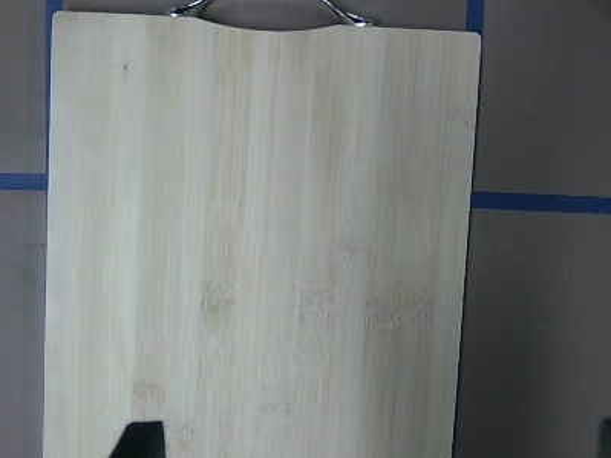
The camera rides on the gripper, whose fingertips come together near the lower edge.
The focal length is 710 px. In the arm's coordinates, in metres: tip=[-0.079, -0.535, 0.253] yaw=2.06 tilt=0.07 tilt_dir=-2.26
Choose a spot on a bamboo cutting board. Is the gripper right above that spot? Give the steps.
Bamboo cutting board: pixel (261, 189)
Spot straight below the gripper: (358, 263)
Error right in the image ≈ -0.055 m
Error up in the image ≈ 0.044 m
Image right, in the arm's axes = (cos(yaw), sin(yaw)) = (cos(2.06), sin(2.06)) = (-0.470, 0.883)
Image up, in the arm's axes = (-sin(yaw), cos(yaw)) = (-0.883, -0.470)
Move = error right · image right + error up · image up = -0.055 · (-0.470, 0.883) + 0.044 · (-0.883, -0.470) = (-0.013, -0.069) m
Goal = tip + move = (-0.079, -0.535) + (-0.013, -0.069) = (-0.092, -0.604) m
Distance to move = √((-0.013)² + (-0.069)²) = 0.070 m
Lined up (within 0.02 m)? 0.070 ≥ 0.02, so no
